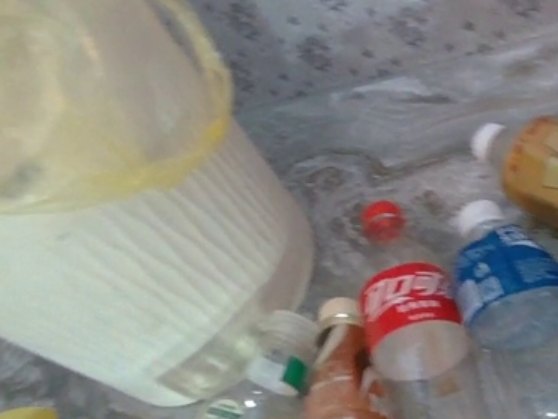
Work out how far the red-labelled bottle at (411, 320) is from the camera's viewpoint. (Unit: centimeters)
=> Around 33.1 cm.
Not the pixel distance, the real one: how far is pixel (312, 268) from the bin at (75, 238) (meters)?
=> I get 0.212 m.
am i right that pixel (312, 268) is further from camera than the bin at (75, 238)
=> yep
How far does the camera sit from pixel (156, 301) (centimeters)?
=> Maybe 38.6 cm.
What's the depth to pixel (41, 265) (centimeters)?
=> I'd say 33.8 cm.
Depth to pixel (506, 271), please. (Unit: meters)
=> 0.312 m from the camera.
